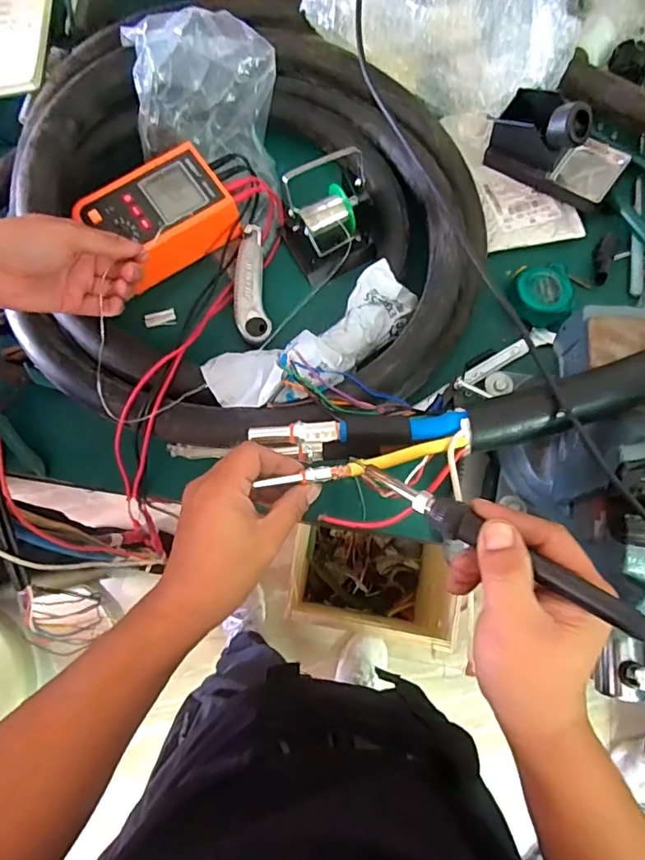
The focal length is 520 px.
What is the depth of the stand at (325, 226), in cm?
57.7
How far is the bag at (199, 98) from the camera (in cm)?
58.7
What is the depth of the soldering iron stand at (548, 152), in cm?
58.8
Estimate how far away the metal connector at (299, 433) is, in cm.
39.8
